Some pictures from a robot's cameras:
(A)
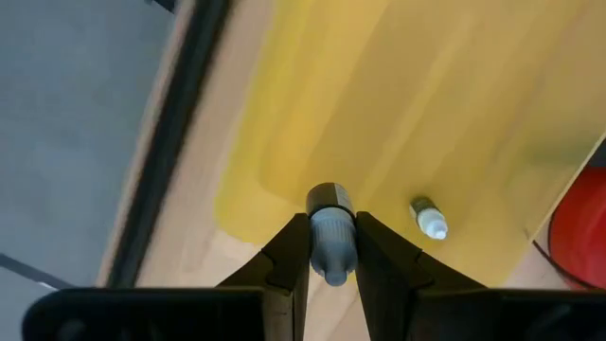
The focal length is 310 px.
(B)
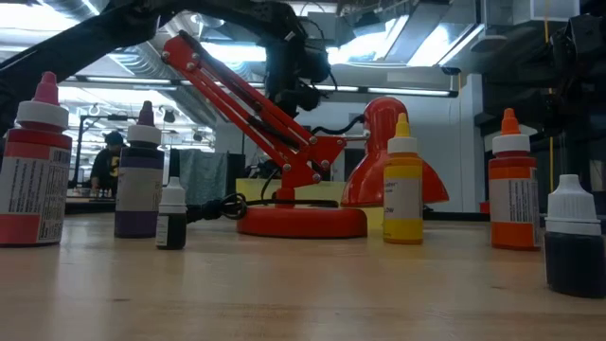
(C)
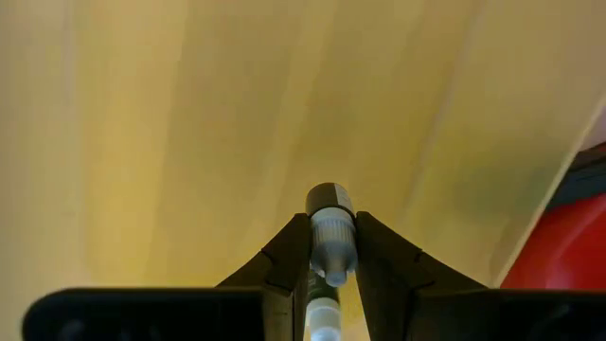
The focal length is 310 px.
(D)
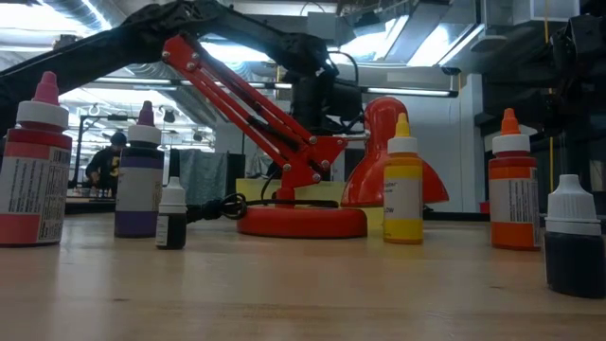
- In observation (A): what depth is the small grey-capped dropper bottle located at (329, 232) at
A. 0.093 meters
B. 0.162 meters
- A
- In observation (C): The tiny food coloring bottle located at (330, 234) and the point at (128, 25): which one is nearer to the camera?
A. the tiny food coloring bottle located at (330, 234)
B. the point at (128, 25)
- A
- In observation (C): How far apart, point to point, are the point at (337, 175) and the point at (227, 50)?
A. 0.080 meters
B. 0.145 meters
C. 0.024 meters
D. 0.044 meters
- A
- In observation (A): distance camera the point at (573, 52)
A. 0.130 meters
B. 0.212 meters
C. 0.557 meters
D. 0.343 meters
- B
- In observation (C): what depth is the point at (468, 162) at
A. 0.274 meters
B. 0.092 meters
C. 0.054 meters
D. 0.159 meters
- D
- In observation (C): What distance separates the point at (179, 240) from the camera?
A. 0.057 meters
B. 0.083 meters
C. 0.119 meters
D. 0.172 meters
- D
